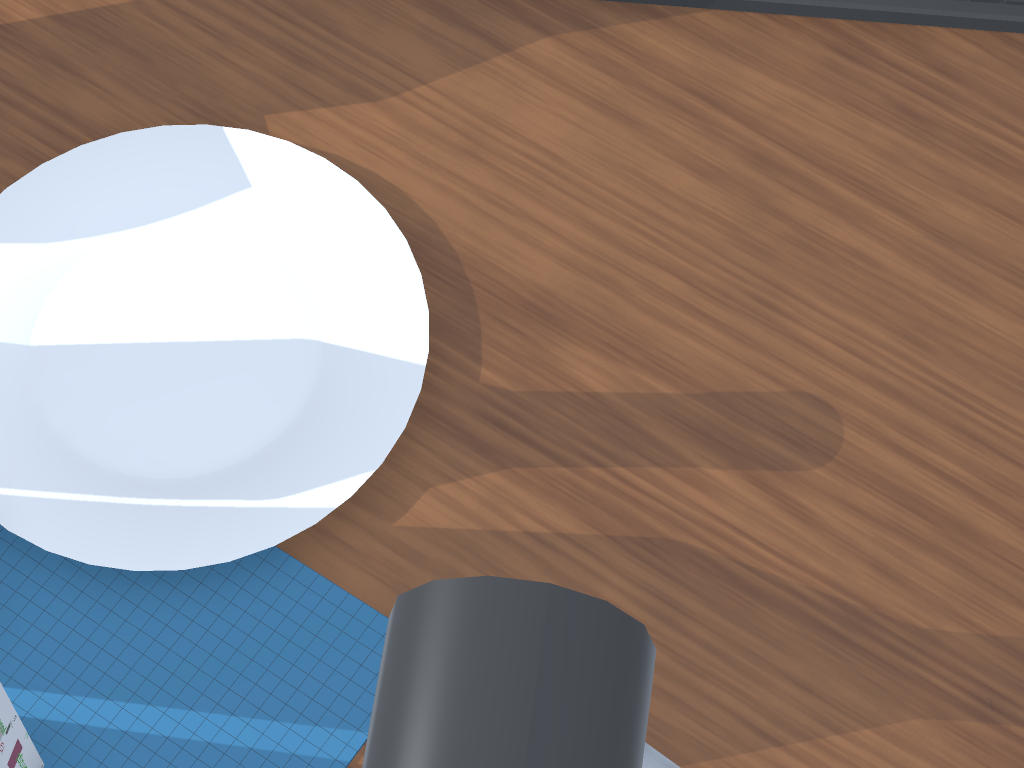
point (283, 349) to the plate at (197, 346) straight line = 0.04 metres.
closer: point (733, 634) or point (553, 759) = Point (553, 759).
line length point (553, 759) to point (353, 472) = 0.47 metres.
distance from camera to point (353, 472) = 1.19 metres.
